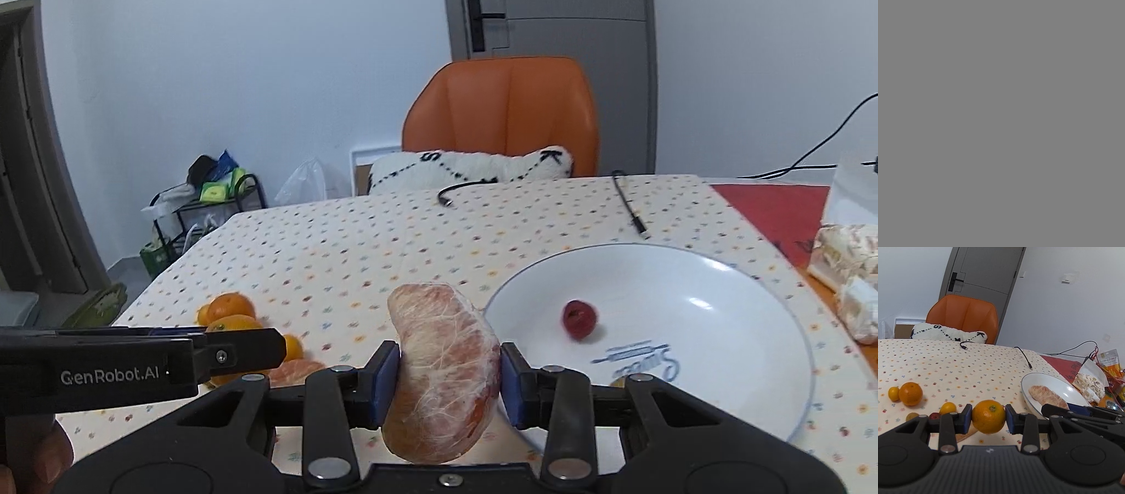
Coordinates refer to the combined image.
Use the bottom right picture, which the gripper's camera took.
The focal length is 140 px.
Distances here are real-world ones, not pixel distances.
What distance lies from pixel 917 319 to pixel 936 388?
4.962 feet

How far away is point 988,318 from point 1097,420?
0.871m

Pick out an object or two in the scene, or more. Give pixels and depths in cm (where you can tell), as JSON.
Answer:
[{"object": "plate", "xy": [1063, 384], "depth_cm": 39.6}, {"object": "red fruit", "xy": [934, 415]}, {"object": "brown fruit", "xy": [912, 416]}, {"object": "orange chair", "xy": [964, 317], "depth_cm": 89.6}, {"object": "segment", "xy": [1046, 397], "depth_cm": 20.0}]

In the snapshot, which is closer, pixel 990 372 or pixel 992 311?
pixel 990 372

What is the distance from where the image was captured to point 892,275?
0.914 meters

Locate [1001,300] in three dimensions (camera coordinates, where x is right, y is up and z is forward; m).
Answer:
(0.008, 0.928, 1.715)

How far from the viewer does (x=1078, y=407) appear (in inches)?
7.40

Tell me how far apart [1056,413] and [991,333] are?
0.762 meters

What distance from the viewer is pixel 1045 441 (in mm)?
233

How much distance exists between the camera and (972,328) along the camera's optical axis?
910 millimetres

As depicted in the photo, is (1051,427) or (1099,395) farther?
(1099,395)

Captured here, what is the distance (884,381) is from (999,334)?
6.032 ft

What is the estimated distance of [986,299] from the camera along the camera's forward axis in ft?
5.316

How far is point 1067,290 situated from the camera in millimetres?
988

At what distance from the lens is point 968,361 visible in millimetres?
407

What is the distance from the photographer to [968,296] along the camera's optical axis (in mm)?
1499

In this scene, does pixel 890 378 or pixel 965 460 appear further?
pixel 890 378

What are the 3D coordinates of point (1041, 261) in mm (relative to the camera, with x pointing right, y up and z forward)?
(482, 1225, 1189)
